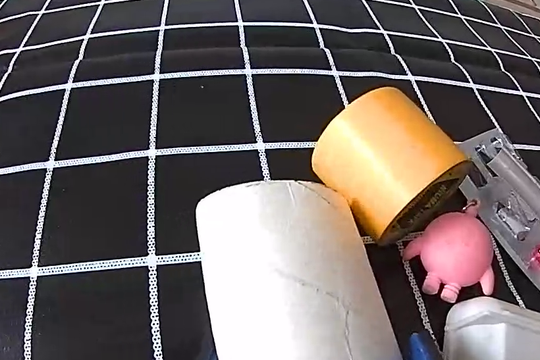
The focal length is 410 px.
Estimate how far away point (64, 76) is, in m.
0.173
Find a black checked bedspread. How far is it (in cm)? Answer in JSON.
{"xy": [46, 182], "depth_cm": 14.1}
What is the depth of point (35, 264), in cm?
12.4
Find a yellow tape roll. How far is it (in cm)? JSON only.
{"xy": [390, 162], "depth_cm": 12.9}
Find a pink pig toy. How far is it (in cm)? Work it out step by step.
Location: (456, 249)
Edges: (433, 220), (468, 287)
Apparent size = √((468 - 433)² + (287 - 220)²) = 76 px
True size ≈ 2.8 cm
Distance from the camera = focal length · true size / apparent size = 410 · 2.8 / 76 = 15.1 cm
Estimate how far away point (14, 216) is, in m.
0.130
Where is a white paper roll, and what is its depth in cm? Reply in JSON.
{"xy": [303, 355], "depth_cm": 9.4}
